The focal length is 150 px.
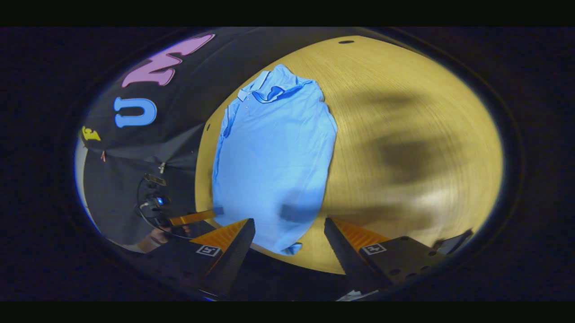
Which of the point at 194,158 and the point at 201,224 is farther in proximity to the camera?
the point at 194,158

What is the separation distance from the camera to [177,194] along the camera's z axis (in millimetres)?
968

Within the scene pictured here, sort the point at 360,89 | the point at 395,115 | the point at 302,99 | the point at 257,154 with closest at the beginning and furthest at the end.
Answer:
the point at 395,115, the point at 360,89, the point at 302,99, the point at 257,154

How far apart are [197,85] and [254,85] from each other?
0.375 metres

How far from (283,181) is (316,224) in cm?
9.1

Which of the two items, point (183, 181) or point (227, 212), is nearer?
point (227, 212)

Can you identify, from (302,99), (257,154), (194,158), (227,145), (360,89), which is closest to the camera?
(360,89)

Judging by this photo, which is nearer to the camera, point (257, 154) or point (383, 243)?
point (383, 243)

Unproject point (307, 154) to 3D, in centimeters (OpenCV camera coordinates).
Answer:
(2.7, -1.8, 20.2)

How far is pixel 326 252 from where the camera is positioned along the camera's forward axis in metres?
0.155

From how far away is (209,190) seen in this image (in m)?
0.506

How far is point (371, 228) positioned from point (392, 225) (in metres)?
0.025

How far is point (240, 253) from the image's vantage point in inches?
3.56

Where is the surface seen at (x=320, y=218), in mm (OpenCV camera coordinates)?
(42, 80, 172)

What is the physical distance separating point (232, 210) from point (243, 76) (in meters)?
0.648

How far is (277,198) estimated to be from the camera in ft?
0.735

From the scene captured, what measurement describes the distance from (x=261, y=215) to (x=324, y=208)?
12.5 cm

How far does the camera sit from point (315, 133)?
20.0 cm

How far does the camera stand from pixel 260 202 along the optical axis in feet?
0.829

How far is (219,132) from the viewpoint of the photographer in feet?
1.769

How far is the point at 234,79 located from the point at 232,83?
33 mm

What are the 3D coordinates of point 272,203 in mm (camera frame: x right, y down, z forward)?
(-26, 73, 230)

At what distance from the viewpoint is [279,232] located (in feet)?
0.685
